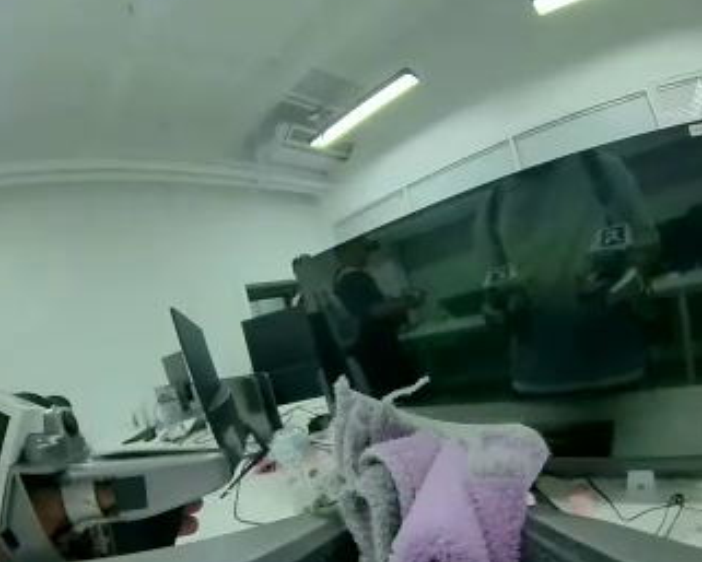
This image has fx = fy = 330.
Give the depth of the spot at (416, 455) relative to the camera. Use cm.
I'd estimate 9 centimeters.
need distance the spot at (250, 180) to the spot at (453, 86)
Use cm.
roughly 233 centimeters
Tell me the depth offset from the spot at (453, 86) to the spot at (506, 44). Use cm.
I'd say -42 centimeters.
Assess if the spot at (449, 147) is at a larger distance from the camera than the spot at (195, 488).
Yes.
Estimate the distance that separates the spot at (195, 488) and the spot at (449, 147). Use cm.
It comes to 346 centimeters.
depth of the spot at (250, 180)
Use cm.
About 375 centimeters from the camera.
